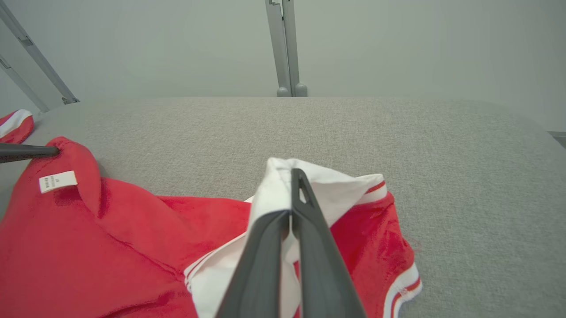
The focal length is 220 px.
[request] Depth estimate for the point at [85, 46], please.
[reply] 73.7 cm
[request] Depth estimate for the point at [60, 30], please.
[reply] 71.1 cm
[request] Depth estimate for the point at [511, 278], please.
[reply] 15.0 cm
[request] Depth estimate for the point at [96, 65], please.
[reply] 78.5 cm
